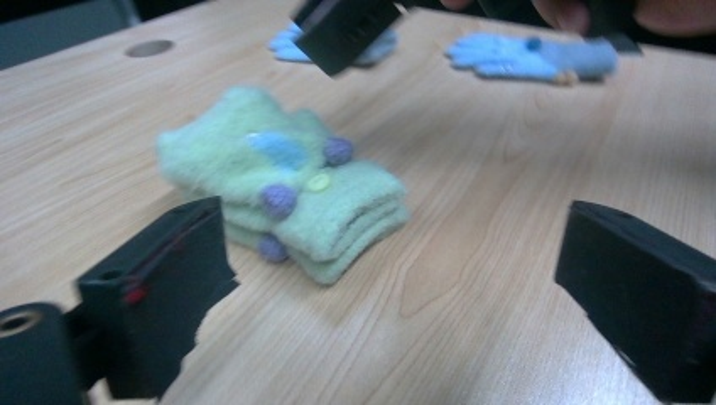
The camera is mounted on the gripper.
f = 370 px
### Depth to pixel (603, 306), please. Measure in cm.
8.0 cm

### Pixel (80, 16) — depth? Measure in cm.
143.8 cm

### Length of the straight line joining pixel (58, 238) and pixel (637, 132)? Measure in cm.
36.5 cm

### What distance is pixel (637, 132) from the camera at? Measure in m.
0.249 m

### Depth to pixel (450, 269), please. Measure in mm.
175 mm

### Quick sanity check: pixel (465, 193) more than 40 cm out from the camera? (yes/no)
No

